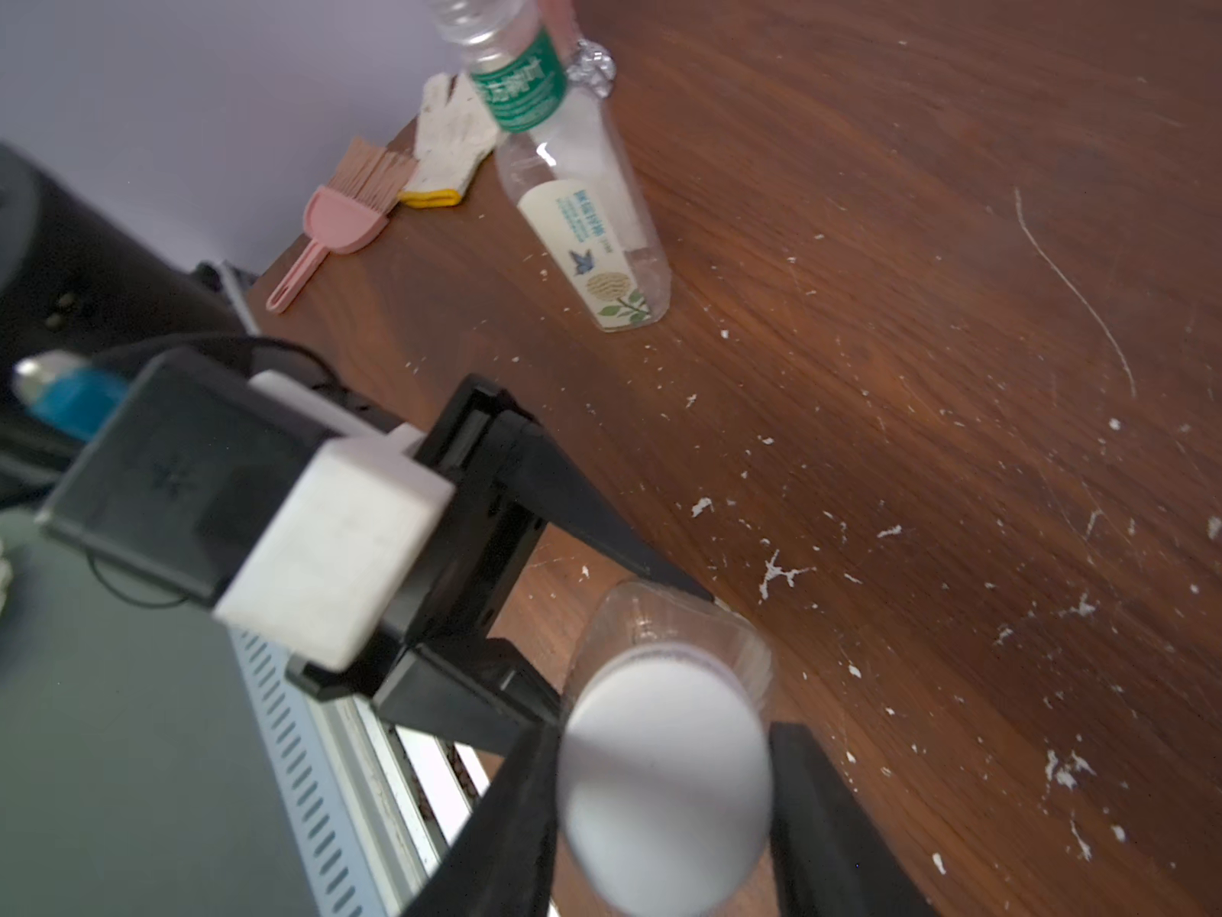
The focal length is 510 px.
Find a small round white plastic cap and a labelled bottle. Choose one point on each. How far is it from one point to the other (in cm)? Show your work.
Small round white plastic cap: at (665, 753), depth: about 7.9 cm
Labelled bottle: at (564, 166), depth: about 26.1 cm
Gap in the image plane: about 18.7 cm
Depth gap = 26.1 - 7.9 = 18.2 cm
Total distance = sqrt(gap in the image plane^2 + depth gap^2) = sqrt(18.7^2 + 18.2^2) = 26.1 cm
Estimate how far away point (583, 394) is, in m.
0.368
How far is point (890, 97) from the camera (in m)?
0.379
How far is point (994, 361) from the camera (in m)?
0.295
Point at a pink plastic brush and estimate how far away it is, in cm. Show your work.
Position in the image: (350, 205)
Edge pixels: (274, 312), (391, 151)
Span in pixels = sqrt((391 - 274)^2 + (312 - 151)^2) = 199 px
Actual span: about 19.0 cm
Depth = focal length * actual span / span in pixels = 510 * 19.0 / 199 = 48.7 cm
